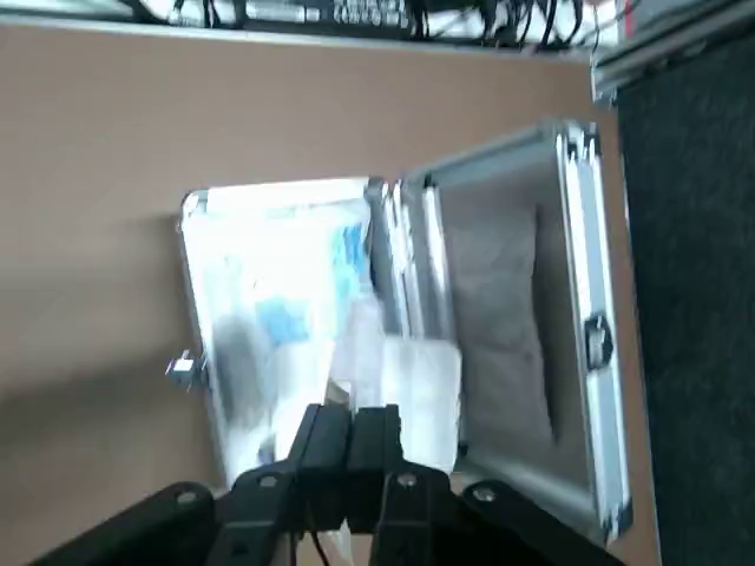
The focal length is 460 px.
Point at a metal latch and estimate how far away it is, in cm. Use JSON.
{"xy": [598, 341], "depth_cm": 25.6}
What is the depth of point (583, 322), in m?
0.252
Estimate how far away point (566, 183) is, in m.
0.246
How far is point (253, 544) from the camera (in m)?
0.079
